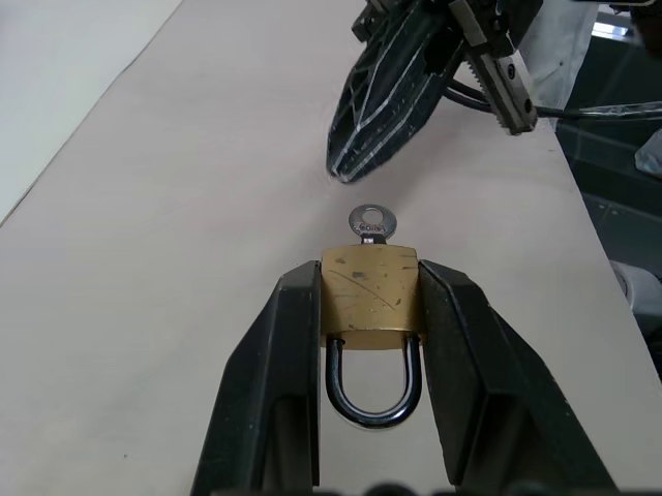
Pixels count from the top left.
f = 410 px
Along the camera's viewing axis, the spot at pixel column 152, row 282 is 23cm out.
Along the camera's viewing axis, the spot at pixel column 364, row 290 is 9cm out.
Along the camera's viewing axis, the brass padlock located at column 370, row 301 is 9cm out.
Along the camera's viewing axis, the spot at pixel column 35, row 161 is 29cm out.
